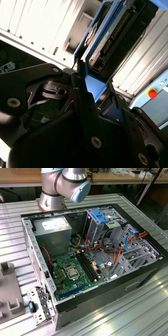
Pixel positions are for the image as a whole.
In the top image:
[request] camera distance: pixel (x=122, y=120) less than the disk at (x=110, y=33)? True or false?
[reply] true
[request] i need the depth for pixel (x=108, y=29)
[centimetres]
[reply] 12.6 cm
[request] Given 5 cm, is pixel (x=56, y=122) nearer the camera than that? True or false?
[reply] false
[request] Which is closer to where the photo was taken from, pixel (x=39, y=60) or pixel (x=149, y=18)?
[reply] pixel (x=149, y=18)
